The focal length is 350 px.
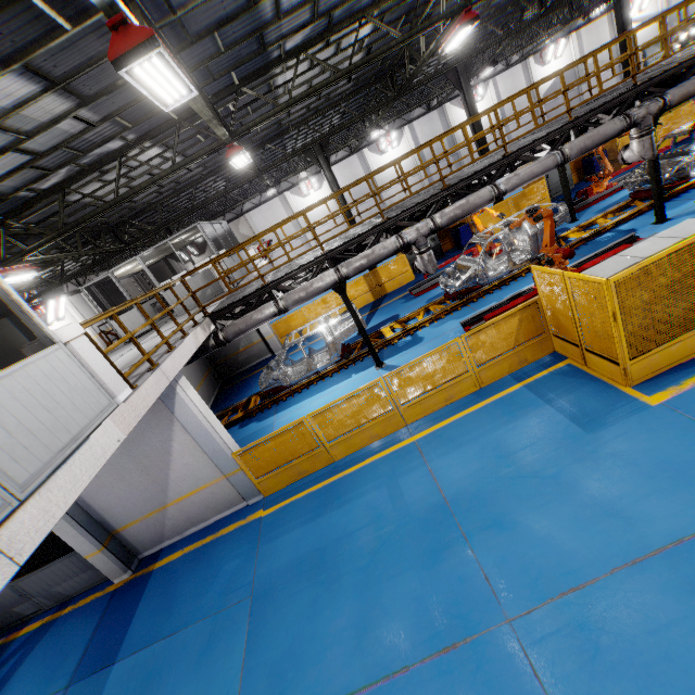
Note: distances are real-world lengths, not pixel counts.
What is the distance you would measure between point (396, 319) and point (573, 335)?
733 cm

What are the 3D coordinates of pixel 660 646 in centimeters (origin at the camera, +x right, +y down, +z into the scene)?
(325, 311, 361)

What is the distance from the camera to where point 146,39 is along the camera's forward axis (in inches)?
156

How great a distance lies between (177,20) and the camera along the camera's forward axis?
19.9 feet

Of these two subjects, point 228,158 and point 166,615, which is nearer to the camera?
point 166,615

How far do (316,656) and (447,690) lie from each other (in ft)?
6.40

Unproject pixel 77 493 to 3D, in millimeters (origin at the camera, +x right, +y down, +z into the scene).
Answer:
(-3176, 1719, 4090)

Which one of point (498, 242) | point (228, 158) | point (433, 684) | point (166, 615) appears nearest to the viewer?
point (433, 684)

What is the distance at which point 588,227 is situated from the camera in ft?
45.1

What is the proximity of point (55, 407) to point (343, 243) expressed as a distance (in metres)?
7.86

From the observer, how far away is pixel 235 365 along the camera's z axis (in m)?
18.8

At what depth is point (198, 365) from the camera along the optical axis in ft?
56.6

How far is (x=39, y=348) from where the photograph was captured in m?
4.95

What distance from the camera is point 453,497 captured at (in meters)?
6.23

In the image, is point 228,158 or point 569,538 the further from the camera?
point 228,158

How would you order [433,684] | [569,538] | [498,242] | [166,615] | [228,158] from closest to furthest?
[433,684], [569,538], [166,615], [228,158], [498,242]

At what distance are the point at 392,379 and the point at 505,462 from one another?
286cm

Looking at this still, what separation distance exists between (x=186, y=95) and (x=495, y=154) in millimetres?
9916

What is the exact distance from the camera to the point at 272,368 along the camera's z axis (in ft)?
46.0

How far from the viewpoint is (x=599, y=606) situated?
4086 mm

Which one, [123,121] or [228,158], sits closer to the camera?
[123,121]

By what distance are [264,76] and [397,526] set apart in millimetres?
12168

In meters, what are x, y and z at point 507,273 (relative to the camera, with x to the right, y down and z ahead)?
(5.78, -2.68, 12.54)
